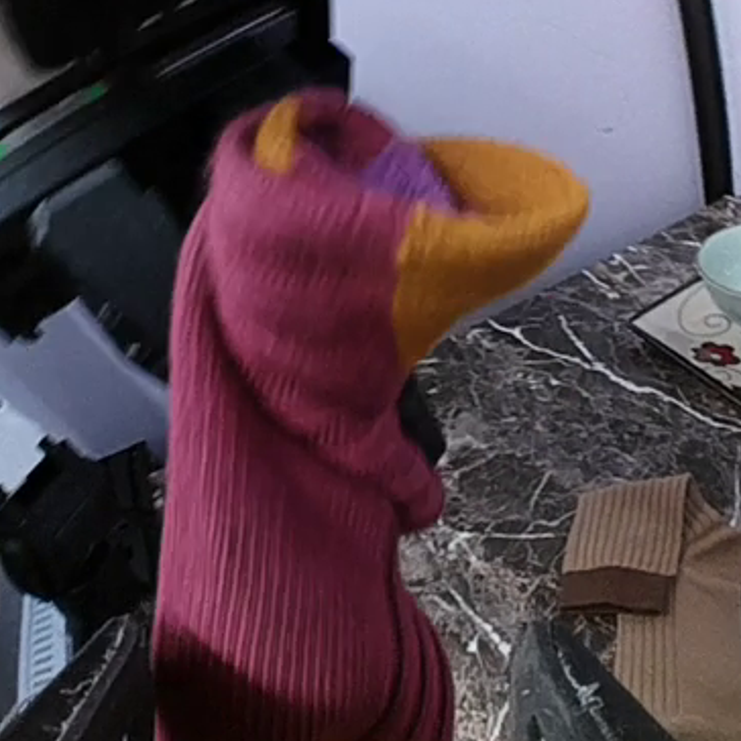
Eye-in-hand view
Suppose the image is rotated so its left edge becomes the top edge. Would the red-maroon sock located at (290, 481) be below or above the tan-brown sock located at (666, 593)? above
Suppose something hits the tan-brown sock located at (666, 593) on the side opposite the red-maroon sock located at (290, 481). Does the tan-brown sock located at (666, 593) move right or left in the image? left
If a sensor reports each object's distance from the lens in meters, which reading would be lower, the tan-brown sock located at (666, 593) or the red-maroon sock located at (290, 481)? the red-maroon sock
